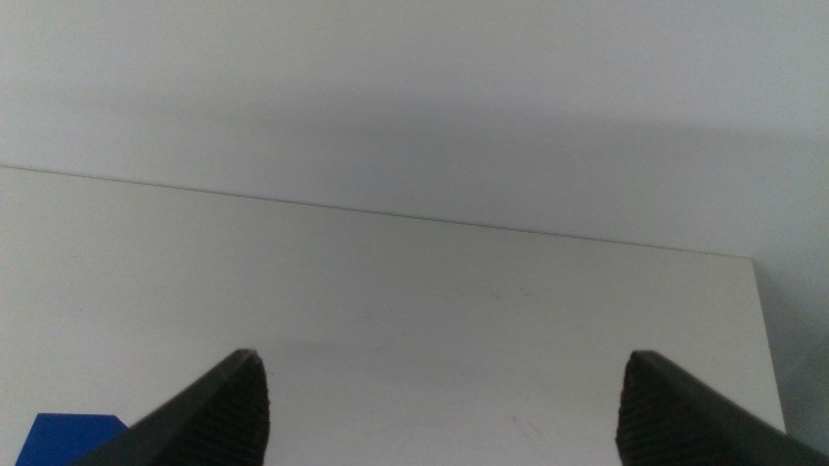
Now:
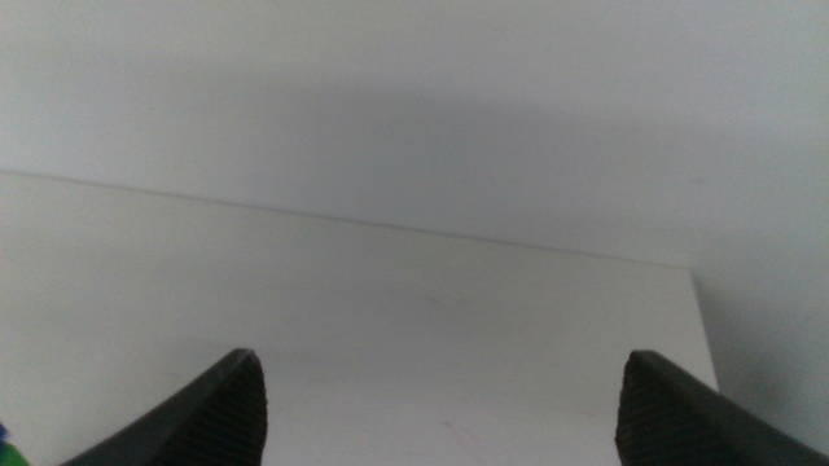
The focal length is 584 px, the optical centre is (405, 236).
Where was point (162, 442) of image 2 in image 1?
on the gripper
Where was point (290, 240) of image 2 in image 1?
[363, 233]
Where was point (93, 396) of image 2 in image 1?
hidden
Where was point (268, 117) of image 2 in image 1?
[337, 122]
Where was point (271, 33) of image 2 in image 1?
[336, 45]
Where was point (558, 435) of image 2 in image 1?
hidden
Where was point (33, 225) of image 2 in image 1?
[130, 228]
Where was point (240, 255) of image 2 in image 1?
[318, 251]
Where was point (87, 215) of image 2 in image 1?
[177, 215]
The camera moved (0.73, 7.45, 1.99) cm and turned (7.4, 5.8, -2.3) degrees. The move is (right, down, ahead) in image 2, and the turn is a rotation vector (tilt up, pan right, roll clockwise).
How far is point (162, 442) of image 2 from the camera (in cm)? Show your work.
Match in image 1: it moves with the camera, so can't triangulate
Depth by eye ≈ 8.1 cm
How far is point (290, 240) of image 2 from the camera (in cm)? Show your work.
Match in image 1: (363, 233)
Lens distortion: small
With the camera's turn undone = (363, 233) rotated by (-7.4, -5.8, 2.3) degrees = (301, 306)
Shift in y = 306 - 240 = 66 px
Pixels from centre = 306 - 236 = 70 px
Depth = (focal length · move down - pixels from centre · move ahead) / shift = (584 · 7.45 - 70 · 1.99) / 66 = (4350.8 - 139.3) / 66 = 4211.5 / 66 = 63.8 cm
